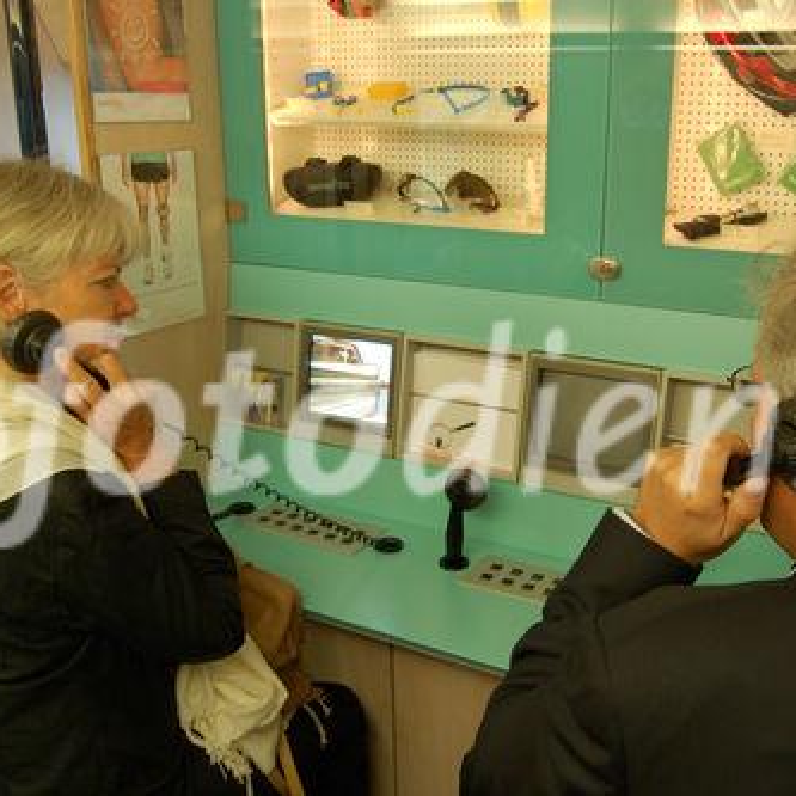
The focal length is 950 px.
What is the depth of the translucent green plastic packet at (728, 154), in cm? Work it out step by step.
Endpoints: (717, 130), (747, 190)
True span ≈ 14.1 cm
Span in the image = √((747 - 717)² + (190 - 130)²) = 67 px
Depth = focal length · true span / span in the image = 950 · 14.1 / 67 = 199.9 cm
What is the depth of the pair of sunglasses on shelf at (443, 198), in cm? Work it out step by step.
Endpoints: (394, 190), (497, 194)
True span ≈ 25.3 cm
Span in the image = √((497 - 394)² + (194 - 190)²) = 103 px
Depth = focal length · true span / span in the image = 950 · 25.3 / 103 = 233.3 cm
